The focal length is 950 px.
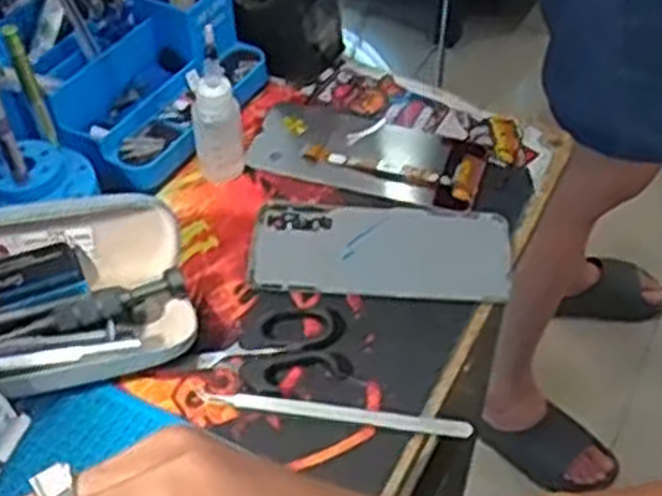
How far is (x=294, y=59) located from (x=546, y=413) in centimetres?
76.3

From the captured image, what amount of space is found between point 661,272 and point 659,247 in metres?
0.06

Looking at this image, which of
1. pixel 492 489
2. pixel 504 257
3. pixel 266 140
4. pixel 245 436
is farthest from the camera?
pixel 492 489

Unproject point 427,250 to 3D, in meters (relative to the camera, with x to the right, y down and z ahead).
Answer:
(0.061, 0.001, 0.596)

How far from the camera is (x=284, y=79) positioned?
27.91 inches

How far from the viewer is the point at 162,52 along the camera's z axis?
2.203ft

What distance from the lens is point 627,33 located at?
2.498 ft

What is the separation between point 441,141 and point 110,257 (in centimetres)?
24.5

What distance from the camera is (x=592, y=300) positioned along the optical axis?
59.07 inches

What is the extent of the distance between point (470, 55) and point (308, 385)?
164.7cm

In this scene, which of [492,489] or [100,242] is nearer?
[100,242]

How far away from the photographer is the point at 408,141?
0.66 meters

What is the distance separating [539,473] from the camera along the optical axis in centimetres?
129.6

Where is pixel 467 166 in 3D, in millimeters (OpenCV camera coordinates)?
(91, -55, 633)

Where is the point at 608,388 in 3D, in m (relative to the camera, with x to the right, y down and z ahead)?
(0.394, 0.199, 1.331)

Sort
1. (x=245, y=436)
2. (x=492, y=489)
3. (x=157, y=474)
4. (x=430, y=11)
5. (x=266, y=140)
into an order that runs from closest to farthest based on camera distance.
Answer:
(x=157, y=474)
(x=245, y=436)
(x=266, y=140)
(x=492, y=489)
(x=430, y=11)

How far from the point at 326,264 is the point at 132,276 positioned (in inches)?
4.52

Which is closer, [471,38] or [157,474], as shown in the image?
[157,474]

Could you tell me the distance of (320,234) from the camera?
0.60 meters

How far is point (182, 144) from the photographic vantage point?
0.63 metres

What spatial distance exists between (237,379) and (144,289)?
73 mm

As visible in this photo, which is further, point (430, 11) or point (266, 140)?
point (430, 11)

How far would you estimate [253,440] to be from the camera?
51.1 centimetres
